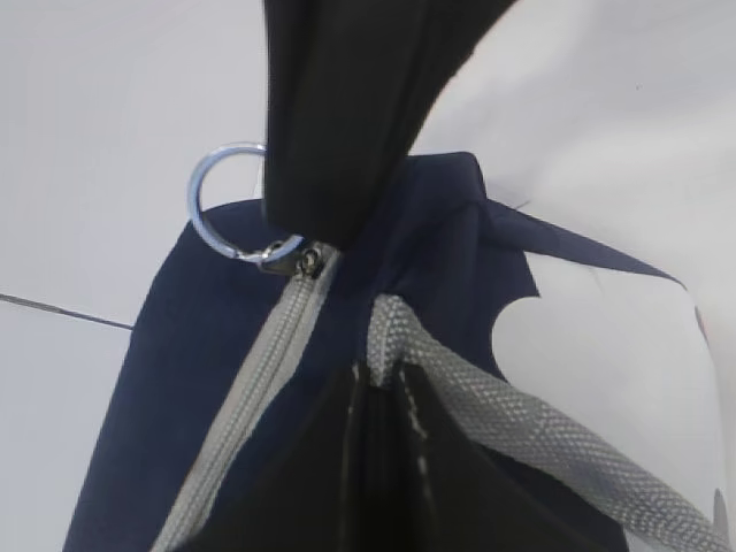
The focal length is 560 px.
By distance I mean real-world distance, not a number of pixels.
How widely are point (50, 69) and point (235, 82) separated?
17.4 centimetres

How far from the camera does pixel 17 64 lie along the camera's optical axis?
0.449m

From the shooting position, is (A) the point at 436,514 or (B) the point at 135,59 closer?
(A) the point at 436,514

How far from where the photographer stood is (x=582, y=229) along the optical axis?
0.321m

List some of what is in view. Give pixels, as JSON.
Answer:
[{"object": "grey handle", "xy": [507, 419]}]

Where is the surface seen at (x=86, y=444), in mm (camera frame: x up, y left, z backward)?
(-148, 224, -454)

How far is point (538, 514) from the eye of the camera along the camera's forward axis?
0.068 metres

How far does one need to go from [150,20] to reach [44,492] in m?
0.417

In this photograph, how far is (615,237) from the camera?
0.306 meters

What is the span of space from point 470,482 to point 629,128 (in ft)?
0.983

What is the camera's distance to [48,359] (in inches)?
17.36

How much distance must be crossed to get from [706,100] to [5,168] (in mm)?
473

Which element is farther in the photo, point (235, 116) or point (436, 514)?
point (235, 116)

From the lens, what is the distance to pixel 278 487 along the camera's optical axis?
7.4cm

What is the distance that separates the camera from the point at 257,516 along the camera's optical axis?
0.067 m

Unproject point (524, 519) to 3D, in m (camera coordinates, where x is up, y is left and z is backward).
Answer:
(-0.031, -0.018, -0.067)

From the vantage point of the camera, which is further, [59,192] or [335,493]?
[59,192]

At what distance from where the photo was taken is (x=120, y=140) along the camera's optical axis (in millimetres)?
503
